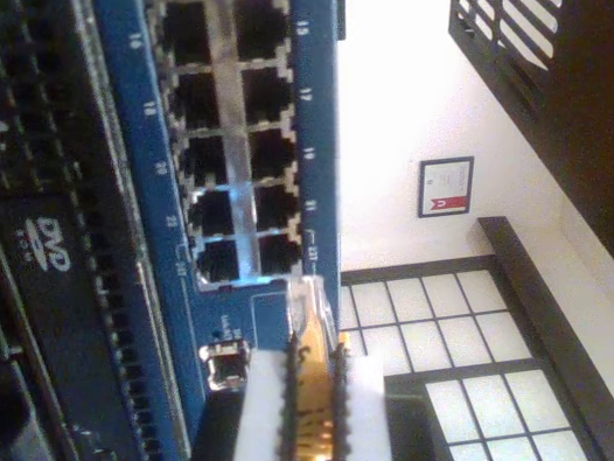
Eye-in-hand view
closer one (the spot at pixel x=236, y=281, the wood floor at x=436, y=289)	Not in view
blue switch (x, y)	x=320, y=110
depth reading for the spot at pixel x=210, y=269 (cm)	17.4
